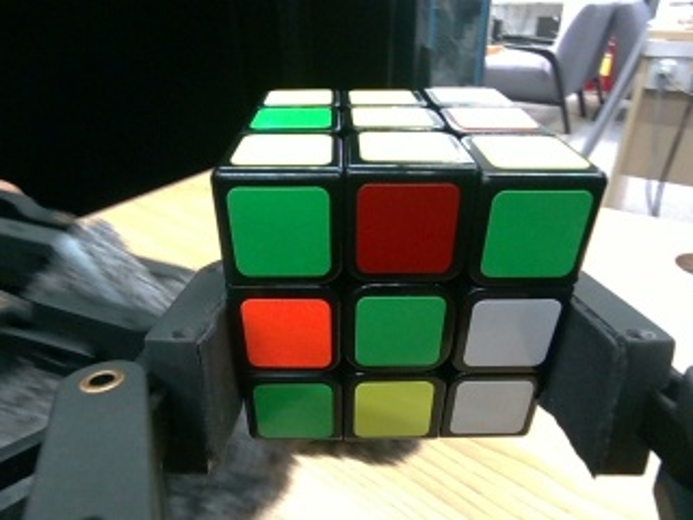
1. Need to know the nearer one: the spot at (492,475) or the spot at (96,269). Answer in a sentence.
It's the spot at (96,269).
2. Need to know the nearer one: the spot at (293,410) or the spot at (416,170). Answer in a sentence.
It's the spot at (416,170).
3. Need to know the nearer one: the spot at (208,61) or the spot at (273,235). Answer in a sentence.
It's the spot at (273,235).
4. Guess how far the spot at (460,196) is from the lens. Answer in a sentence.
The depth is 2.7 inches.
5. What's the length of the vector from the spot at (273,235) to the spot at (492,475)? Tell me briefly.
About 8.1 inches.
